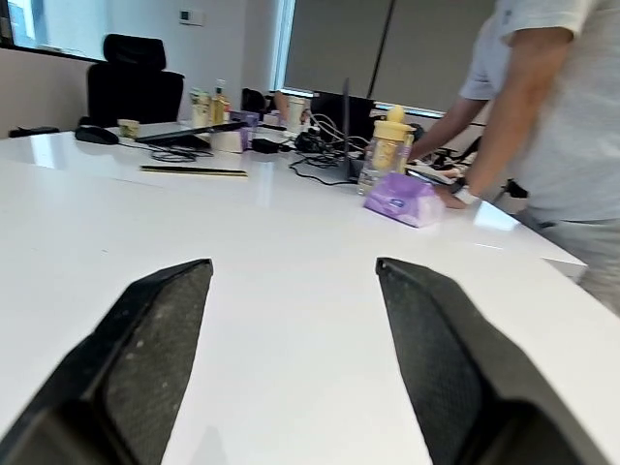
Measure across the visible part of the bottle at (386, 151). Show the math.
Actual size ≈ 7.5 cm
Edges: (369, 147), (405, 157)
Size in pixels = sqrt((405 - 369)^2 + (157 - 147)^2) = 37 px
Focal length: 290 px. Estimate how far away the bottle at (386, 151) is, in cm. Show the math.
Distance = focal length * actual size / size in pixels = 290 * 7.5 / 37 = 58.8 cm
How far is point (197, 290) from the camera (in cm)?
8.9
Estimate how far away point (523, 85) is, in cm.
54.7
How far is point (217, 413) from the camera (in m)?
0.157
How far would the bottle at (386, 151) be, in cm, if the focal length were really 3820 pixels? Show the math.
Distance = focal length * actual size / size in pixels = 3820 * 7.5 / 37 = 774.3 cm
